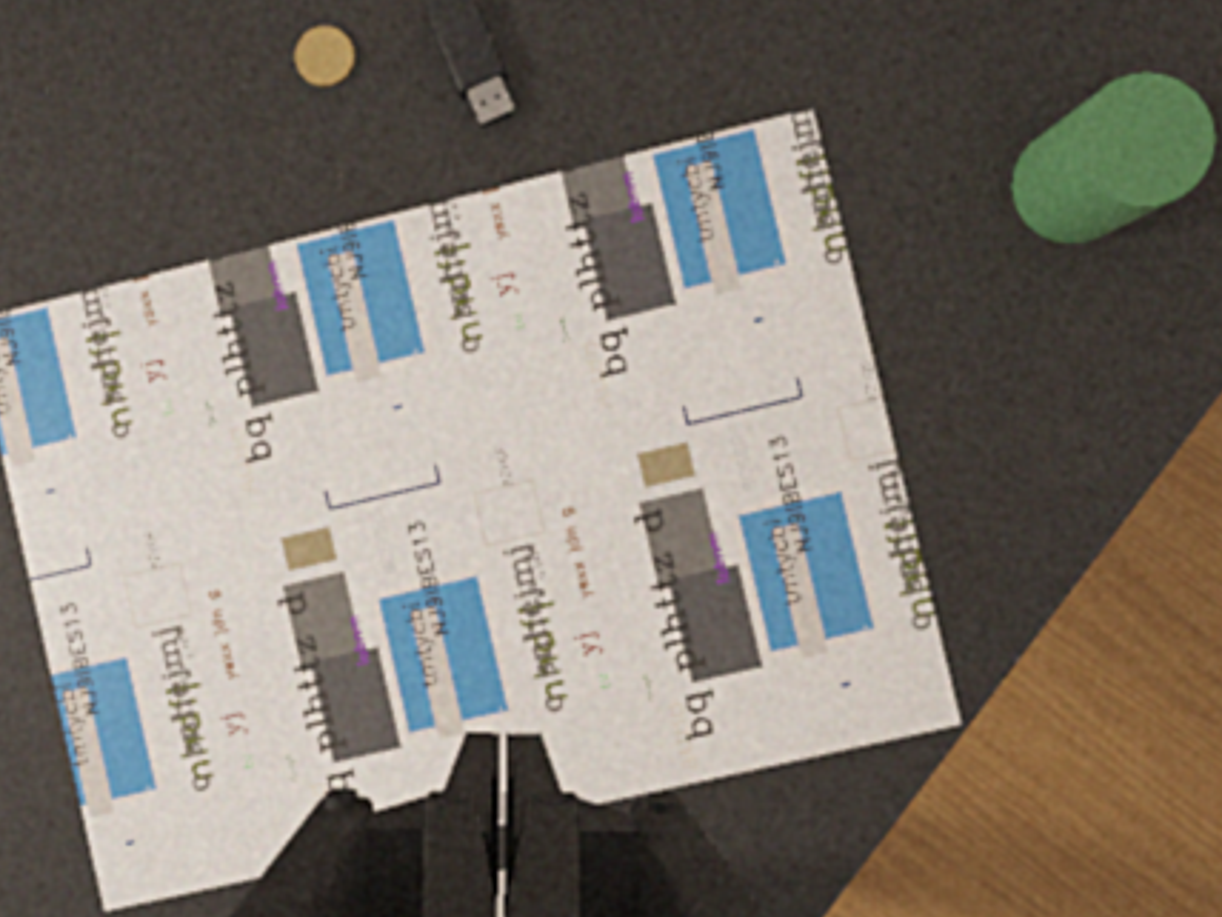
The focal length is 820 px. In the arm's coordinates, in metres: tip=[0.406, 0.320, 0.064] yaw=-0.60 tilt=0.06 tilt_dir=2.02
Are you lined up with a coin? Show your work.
Coin: at (324, 55)
Spot straight below the gripper: (524, 662)
Error right in the picture ≈ -0.072 m
Error up in the picture ≈ 0.205 m
Picture right, in the arm's axes = (cos(yaw), sin(yaw)) = (cos(-0.60), sin(-0.60)) = (0.825, -0.565)
Picture up, in the arm's axes = (-sin(yaw), cos(yaw)) = (0.565, 0.825)
Move = error right · picture right + error up · picture up = -0.072 · (0.825, -0.565) + 0.205 · (0.565, 0.825) = (0.056, 0.210) m
New position = tip + move = (0.406, 0.320) + (0.056, 0.210) = (0.462, 0.530) m
Length of the move = √(0.056² + 0.210²) = 0.217 m
Lined up (within 0.02 m)? 0.217 ≥ 0.02, so no
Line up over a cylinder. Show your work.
Cylinder: at (1114, 158)
Spot straight below the gripper: (524, 662)
Error right in the picture ≈ 0.169 m
Error up in the picture ≈ 0.157 m
Picture right, in the arm's axes = (cos(yaw), sin(yaw)) = (cos(-0.60), sin(-0.60)) = (0.825, -0.565)
Picture up, in the arm's axes = (-sin(yaw), cos(yaw)) = (0.565, 0.825)
Move = error right · picture right + error up · picture up = 0.169 · (0.825, -0.565) + 0.157 · (0.565, 0.825) = (0.228, 0.034) m
New position = tip + move = (0.406, 0.320) + (0.228, 0.034) = (0.634, 0.354) m
Length of the move = √(0.228² + 0.034²) = 0.231 m
Lined up to begin with (within 0.02 m)? 0.231 ≥ 0.02, so no
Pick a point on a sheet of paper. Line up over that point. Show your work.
Sheet of paper: at (466, 507)
Spot straight below the gripper: (524, 662)
Error right in the picture ≈ -0.021 m
Error up in the picture ≈ 0.052 m
Picture right, in the arm's axes = (cos(yaw), sin(yaw)) = (cos(-0.60), sin(-0.60)) = (0.825, -0.565)
Picture up, in the arm's axes = (-sin(yaw), cos(yaw)) = (0.565, 0.825)
Move = error right · picture right + error up · picture up = -0.021 · (0.825, -0.565) + 0.052 · (0.565, 0.825) = (0.012, 0.055) m
New position = tip + move = (0.406, 0.320) + (0.012, 0.055) = (0.418, 0.375) m
Length of the move = √(0.012² + 0.055²) = 0.056 m
Lined up to begin with (within 0.02 m)? 0.056 ≥ 0.02, so no
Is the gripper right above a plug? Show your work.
Plug: at (469, 55)
Spot straight below the gripper: (524, 662)
Error right in the picture ≈ -0.023 m
Error up in the picture ≈ 0.201 m
Picture right, in the arm's axes = (cos(yaw), sin(yaw)) = (cos(-0.60), sin(-0.60)) = (0.825, -0.565)
Picture up, in the arm's axes = (-sin(yaw), cos(yaw)) = (0.565, 0.825)
Move = error right · picture right + error up · picture up = -0.023 · (0.825, -0.565) + 0.201 · (0.565, 0.825) = (0.095, 0.179) m
New position = tip + move = (0.406, 0.320) + (0.095, 0.179) = (0.501, 0.499) m
Length of the move = √(0.095² + 0.179²) = 0.203 m
Lined up (within 0.02 m)? 0.203 ≥ 0.02, so no
